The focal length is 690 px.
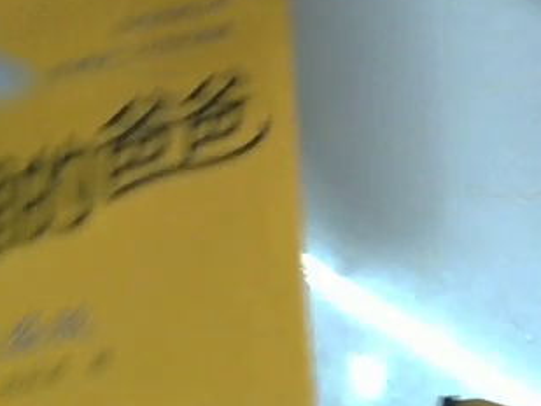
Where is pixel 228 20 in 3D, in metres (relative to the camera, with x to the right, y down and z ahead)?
(-0.008, -0.033, 0.123)

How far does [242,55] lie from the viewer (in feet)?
0.412

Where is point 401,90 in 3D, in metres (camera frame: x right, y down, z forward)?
(0.034, -0.029, 0.183)

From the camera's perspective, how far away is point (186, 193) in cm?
12.7

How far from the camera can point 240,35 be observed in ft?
0.409

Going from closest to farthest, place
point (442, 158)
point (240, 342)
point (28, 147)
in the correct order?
point (28, 147) → point (240, 342) → point (442, 158)

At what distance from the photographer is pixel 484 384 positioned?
0.637 feet

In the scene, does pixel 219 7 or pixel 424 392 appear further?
pixel 424 392

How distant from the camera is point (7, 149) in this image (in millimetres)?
110

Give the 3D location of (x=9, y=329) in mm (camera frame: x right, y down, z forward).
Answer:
(-46, 22, 117)

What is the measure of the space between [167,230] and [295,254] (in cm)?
2.8

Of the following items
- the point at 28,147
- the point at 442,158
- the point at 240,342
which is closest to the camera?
the point at 28,147

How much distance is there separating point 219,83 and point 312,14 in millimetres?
72

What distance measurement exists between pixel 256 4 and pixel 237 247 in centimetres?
4.6

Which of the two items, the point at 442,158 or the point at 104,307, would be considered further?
the point at 442,158

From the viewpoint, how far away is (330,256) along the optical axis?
203mm

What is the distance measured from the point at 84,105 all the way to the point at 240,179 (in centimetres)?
3.3

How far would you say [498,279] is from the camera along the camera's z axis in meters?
0.186

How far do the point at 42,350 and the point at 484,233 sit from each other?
116mm

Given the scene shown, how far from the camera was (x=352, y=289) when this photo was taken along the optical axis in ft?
0.665

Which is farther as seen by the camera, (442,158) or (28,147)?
(442,158)

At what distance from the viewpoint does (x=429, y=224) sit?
18.9 cm

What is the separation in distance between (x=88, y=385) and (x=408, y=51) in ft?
0.373
